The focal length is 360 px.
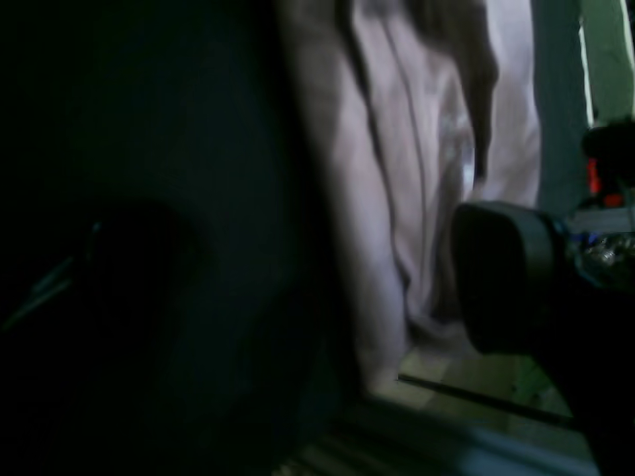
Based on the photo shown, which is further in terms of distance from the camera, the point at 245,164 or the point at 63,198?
the point at 245,164

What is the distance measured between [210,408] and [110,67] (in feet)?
0.344

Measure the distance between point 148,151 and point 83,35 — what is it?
3.1cm

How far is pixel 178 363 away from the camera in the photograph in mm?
110

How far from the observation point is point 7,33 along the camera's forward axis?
0.083 metres

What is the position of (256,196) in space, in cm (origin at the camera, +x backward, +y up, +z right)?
(-12.8, 1.5, -2.2)

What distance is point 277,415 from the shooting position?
0.440 feet

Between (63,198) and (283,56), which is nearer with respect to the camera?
(63,198)

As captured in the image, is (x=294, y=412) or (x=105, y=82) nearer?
(x=105, y=82)

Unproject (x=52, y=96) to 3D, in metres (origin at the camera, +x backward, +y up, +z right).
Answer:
(-0.088, 0.035, -0.065)

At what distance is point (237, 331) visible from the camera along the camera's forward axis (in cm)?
12.3

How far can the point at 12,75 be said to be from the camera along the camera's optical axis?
0.083 metres

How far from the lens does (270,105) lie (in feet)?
0.433

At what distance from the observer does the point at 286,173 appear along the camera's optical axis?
13.7cm

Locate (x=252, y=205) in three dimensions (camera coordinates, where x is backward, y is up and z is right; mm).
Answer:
(-127, 11, -23)

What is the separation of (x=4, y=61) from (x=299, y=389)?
0.134 metres

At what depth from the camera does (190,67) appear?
11.2cm

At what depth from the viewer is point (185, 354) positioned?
0.111 metres
